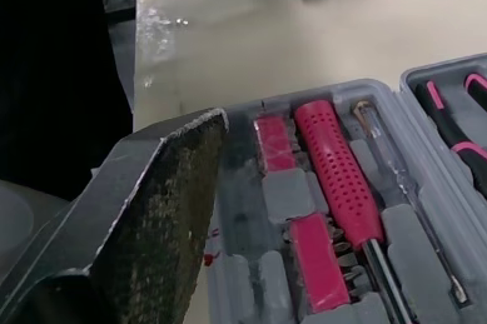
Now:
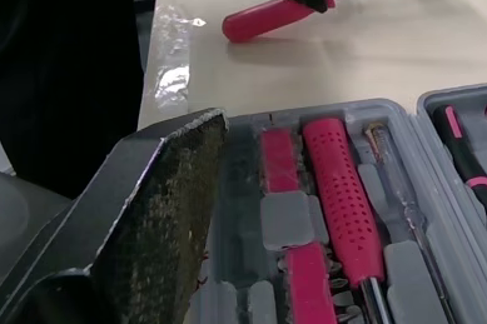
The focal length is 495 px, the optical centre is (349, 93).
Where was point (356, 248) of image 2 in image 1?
[355, 214]
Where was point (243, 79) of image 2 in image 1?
[231, 71]
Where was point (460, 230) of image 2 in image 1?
[449, 190]
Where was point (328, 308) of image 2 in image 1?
[335, 269]
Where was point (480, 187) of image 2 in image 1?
[464, 151]
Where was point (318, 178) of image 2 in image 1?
[313, 155]
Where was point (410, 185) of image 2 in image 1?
[399, 155]
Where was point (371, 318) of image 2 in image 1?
[374, 274]
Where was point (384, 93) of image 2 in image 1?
[368, 73]
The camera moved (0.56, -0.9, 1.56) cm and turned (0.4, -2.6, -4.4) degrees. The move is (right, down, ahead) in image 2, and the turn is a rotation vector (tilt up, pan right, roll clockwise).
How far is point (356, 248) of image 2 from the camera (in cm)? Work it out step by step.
Same point in image 1: (355, 214)
Lens distortion: small
With the camera's turn undone = (355, 214) rotated by (-0.4, 2.6, 4.4) degrees = (368, 219)
Shift in y = 219 - 248 = -29 px
Pixels from centre = 219 - 93 = 126 px
Depth = (focal length * move down - pixels from centre * move ahead) / shift = (495 * (-0.9) - 126 * 1.56) / (-29) = (-445.5 - 196.56) / (-29) = -642.06 / (-29) = 22.1 cm
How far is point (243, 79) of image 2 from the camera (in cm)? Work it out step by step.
Same point in image 1: (231, 71)
Lens distortion: small
With the camera's turn undone = (231, 71) rotated by (-0.4, 2.6, 4.4) degrees = (256, 67)
Shift in x = 256 - 243 = 13 px
Pixels from centre = 256 - 349 = -93 px
Depth = (focal length * move right - pixels from centre * move ahead) / shift = (495 * 0.56 - (-93) * 1.56) / 13 = (277.2 - (-145.08)) / 13 = 422.28 / 13 = 32.5 cm
